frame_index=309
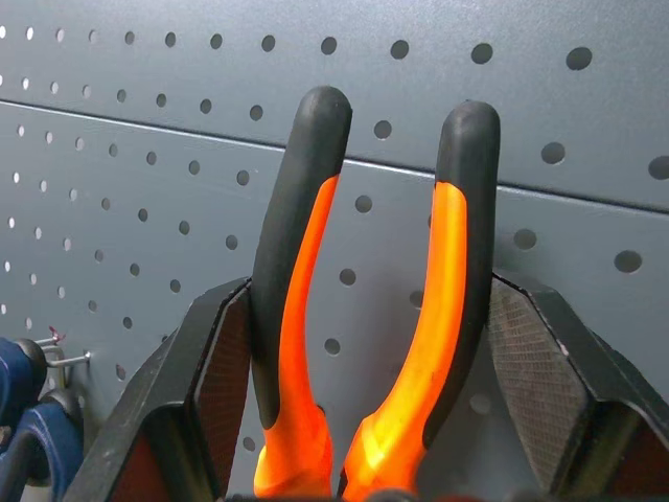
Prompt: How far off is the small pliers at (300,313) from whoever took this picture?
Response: 86 mm

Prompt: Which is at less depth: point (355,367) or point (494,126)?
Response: point (494,126)

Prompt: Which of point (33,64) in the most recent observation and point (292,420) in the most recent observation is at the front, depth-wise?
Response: point (292,420) in the most recent observation

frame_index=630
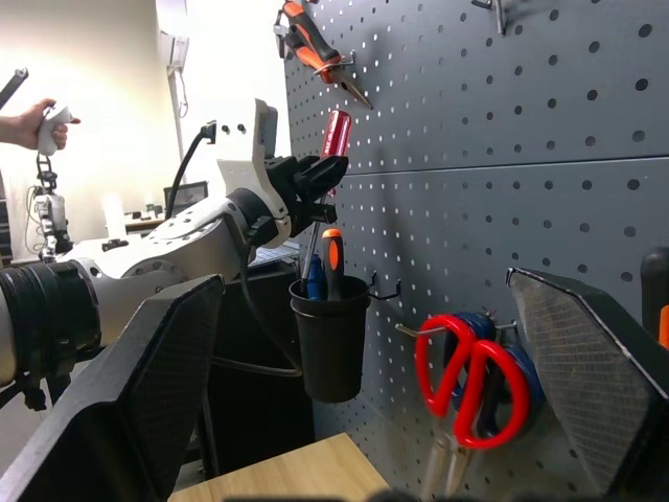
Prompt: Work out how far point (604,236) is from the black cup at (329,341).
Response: 254 mm

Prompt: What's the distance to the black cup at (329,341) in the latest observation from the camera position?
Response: 401 mm

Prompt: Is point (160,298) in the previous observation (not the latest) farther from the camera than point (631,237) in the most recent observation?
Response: nope

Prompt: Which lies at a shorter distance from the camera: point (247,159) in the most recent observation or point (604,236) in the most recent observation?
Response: point (604,236) in the most recent observation

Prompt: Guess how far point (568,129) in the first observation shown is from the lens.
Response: 108 mm

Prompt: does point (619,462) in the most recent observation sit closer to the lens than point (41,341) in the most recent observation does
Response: yep

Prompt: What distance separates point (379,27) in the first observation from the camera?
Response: 128 mm

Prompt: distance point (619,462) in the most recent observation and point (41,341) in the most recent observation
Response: 252 mm

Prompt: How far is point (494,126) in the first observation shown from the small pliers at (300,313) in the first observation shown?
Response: 56 mm

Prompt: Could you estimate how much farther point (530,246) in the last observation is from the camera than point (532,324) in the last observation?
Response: 162 mm

